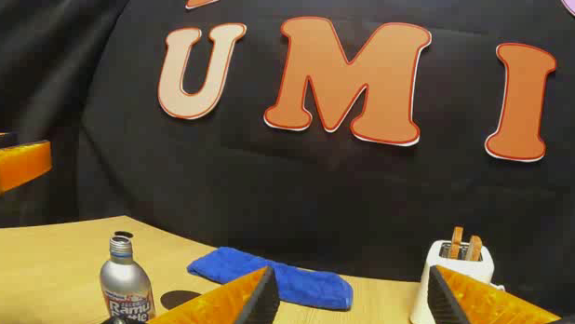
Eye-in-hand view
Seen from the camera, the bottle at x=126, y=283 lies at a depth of 25.4 cm.
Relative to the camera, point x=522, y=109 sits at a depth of 45.2 cm.
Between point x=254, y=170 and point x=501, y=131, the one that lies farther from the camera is point x=254, y=170.
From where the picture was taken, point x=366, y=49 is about 59.6 cm away.
